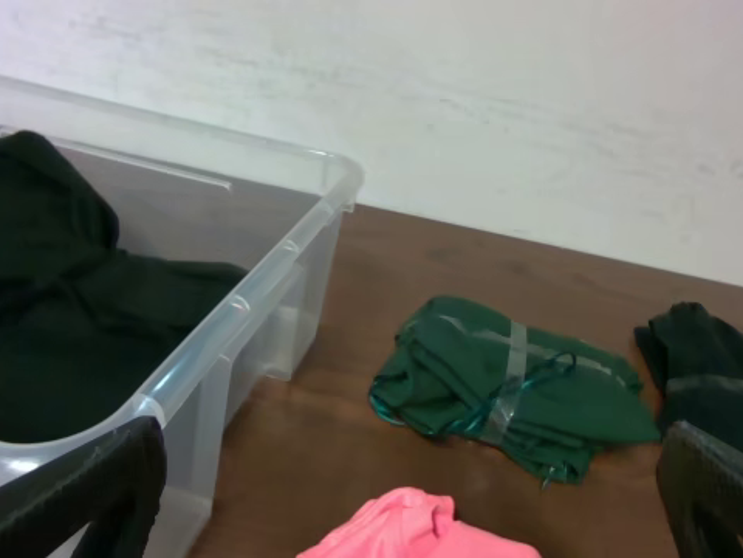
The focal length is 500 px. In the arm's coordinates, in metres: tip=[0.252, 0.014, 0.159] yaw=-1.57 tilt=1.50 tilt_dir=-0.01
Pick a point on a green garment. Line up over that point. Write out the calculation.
Green garment: at (437, 389)
Where the gripper would land: below the image
Gap right in the image: about 0.034 m
Gap up in the image: about 0.176 m
Image right, in the arm's axes = (cos(yaw), sin(yaw)) = (cos(-1.57), sin(-1.57)) = (0.001, -1.000)
Image up, in the arm's axes = (-sin(yaw), cos(yaw)) = (1.000, 0.001)
Move = gap right * image right + gap up * image up = 0.034 * (0.001, -1.000) + 0.176 * (1.000, 0.001) = (0.176, -0.034) m
New position = tip + move = (0.252, 0.014) + (0.176, -0.034) = (0.428, -0.020) m
Length of the move = sqrt(0.176^2 + (-0.034)^2) = 0.179 m
Already lined up (within 0.02 m)? 0.179 >= 0.02, so no
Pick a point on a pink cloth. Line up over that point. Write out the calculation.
Pink cloth: at (403, 526)
Where the gripper would land: below the image
Gap right in the image: about 0.014 m
Gap up in the image: about 0.083 m
Image right, in the arm's axes = (cos(yaw), sin(yaw)) = (cos(-1.57), sin(-1.57)) = (0.001, -1.000)
Image up, in the arm's axes = (-sin(yaw), cos(yaw)) = (1.000, 0.001)
Move = gap right * image right + gap up * image up = 0.014 * (0.001, -1.000) + 0.083 * (1.000, 0.001) = (0.083, -0.014) m
New position = tip + move = (0.252, 0.014) + (0.083, -0.014) = (0.335, 0.000) m
Length of the move = sqrt(0.083^2 + (-0.014)^2) = 0.084 m
Already lined up (within 0.02 m)? 0.084 >= 0.02, so no
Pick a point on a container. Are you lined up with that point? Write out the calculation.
Container: at (220, 194)
Where the gripper would land: below the image
Gap right in the image: about -0.132 m
Gap up in the image: about 0.281 m
Image right, in the arm's axes = (cos(yaw), sin(yaw)) = (cos(-1.57), sin(-1.57)) = (0.001, -1.000)
Image up, in the arm's axes = (-sin(yaw), cos(yaw)) = (1.000, 0.001)
Move = gap right * image right + gap up * image up = -0.132 * (0.001, -1.000) + 0.281 * (1.000, 0.001) = (0.281, 0.132) m
New position = tip + move = (0.252, 0.014) + (0.281, 0.132) = (0.533, 0.146) m
Length of the move = sqrt(0.281^2 + 0.132^2) = 0.310 m
Lined up (within 0.02 m)? 0.310 >= 0.02, so no
